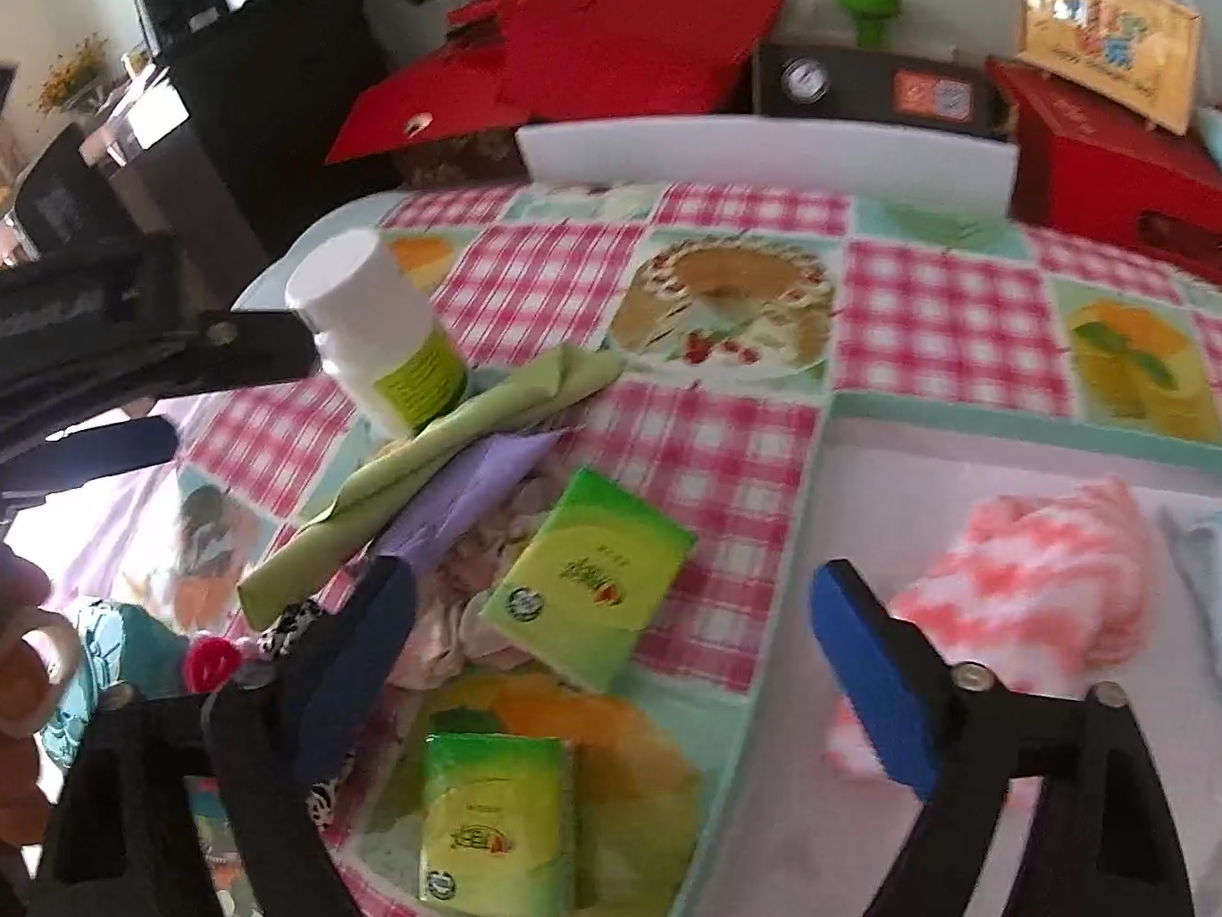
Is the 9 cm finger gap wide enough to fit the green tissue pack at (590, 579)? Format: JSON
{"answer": true}
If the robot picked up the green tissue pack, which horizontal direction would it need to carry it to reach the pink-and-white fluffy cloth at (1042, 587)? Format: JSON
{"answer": "right"}
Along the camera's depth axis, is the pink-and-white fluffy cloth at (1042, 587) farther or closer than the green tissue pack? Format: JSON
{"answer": "closer"}
